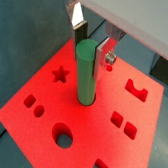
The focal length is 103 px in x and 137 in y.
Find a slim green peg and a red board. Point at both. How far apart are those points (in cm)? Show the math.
Slim green peg: pixel (87, 76), depth ≈ 13.9 cm
Red board: pixel (150, 131), depth ≈ 17.0 cm
Offset across the image ≈ 12.6 cm
Depth offset = 17.0 - 13.9 = 3.1 cm
Total distance = sqrt(offset across the image^2 + depth offset^2) = sqrt(12.6^2 + 3.1^2) = 13.0 cm
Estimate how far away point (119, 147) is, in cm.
15.7
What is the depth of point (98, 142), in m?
0.160
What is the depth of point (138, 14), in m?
0.062
